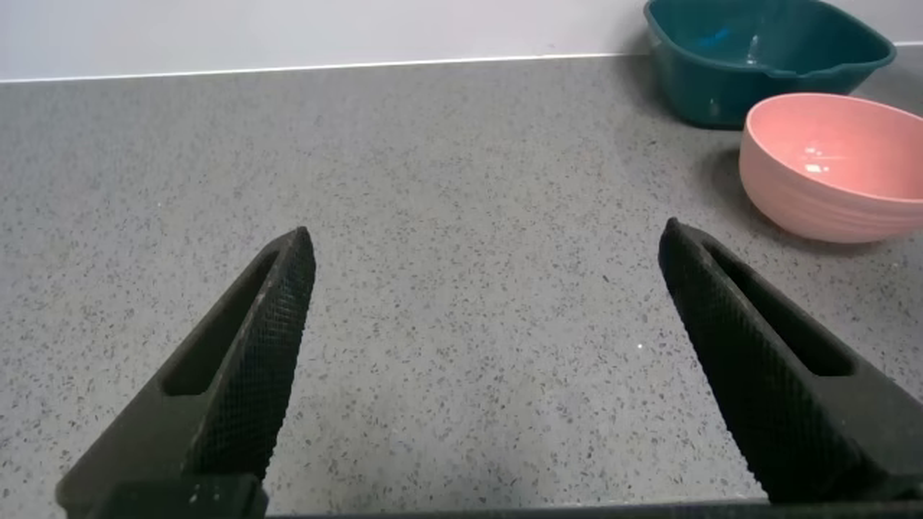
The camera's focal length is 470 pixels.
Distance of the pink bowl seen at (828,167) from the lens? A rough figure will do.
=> around 385 mm
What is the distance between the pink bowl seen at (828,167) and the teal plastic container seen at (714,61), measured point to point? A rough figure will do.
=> around 244 mm
